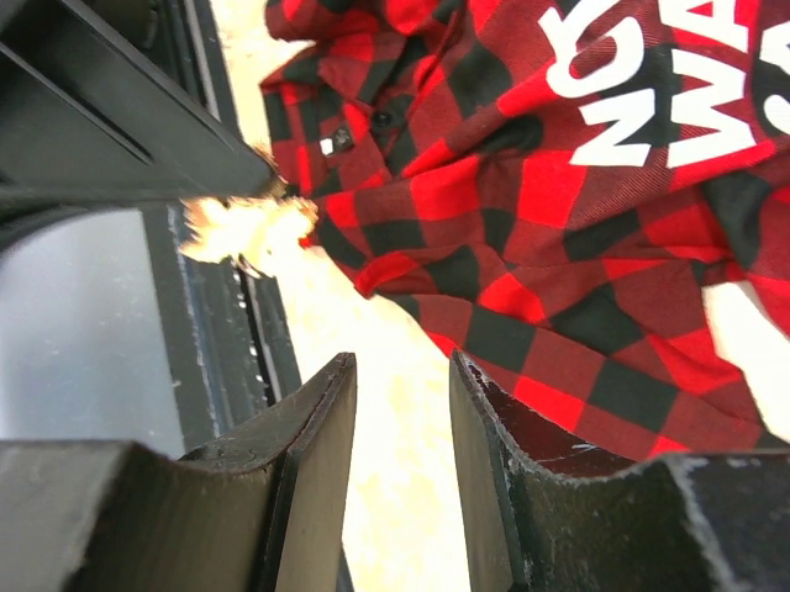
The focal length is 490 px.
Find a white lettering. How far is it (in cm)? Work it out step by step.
Position in the image: (632, 110)
Edge pixels: (612, 98), (612, 165)
Apparent span = 165 - 98 = 67 px
Physical span ≈ 2.9 cm
Depth = focal length * physical span / apparent span = 490 * 2.9 / 67 = 21.2 cm
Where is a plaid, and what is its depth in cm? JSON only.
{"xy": [552, 264], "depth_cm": 24.6}
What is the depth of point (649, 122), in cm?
19.4
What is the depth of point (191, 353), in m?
0.444
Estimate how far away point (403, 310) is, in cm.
34.1
